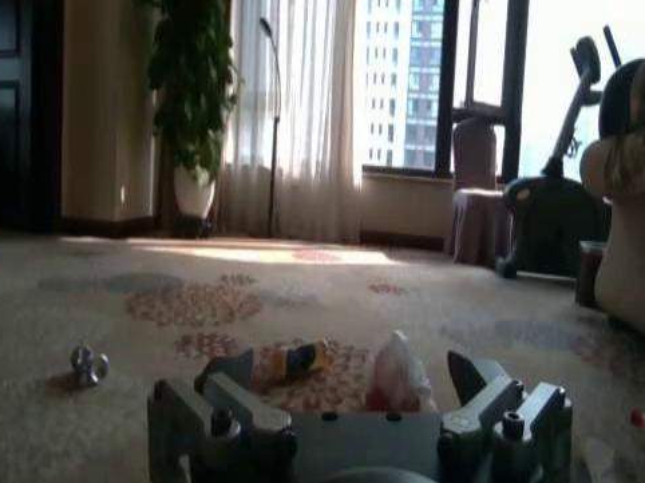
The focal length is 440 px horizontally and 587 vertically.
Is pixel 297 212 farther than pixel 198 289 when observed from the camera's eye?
Yes

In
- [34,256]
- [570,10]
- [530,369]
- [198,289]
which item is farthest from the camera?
[570,10]

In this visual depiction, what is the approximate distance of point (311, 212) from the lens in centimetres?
383.7

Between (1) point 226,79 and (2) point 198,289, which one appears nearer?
(2) point 198,289

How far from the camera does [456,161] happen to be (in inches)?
144.62

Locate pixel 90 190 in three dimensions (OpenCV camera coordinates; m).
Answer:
(-1.669, -0.277, 3.122)

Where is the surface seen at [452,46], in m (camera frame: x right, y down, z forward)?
(1.167, -1.317, 3.819)

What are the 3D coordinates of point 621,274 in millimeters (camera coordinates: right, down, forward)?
(1287, 107, 1845)

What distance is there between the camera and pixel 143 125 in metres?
3.409

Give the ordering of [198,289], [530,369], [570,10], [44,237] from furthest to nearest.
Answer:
1. [570,10]
2. [44,237]
3. [198,289]
4. [530,369]

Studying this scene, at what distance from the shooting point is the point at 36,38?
3051mm

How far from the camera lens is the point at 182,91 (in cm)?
316.3

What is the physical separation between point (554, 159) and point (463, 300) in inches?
49.66

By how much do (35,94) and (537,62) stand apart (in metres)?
4.013

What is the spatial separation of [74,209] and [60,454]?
2655mm

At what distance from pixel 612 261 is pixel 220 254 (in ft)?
7.099

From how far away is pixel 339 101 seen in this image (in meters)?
3.779

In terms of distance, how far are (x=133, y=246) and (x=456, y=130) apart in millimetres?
2646

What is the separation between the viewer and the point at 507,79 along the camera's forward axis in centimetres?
373.6

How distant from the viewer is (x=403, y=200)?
3803 millimetres

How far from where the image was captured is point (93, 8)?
303.2 centimetres

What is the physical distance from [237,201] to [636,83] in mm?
3009

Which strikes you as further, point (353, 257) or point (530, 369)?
point (353, 257)
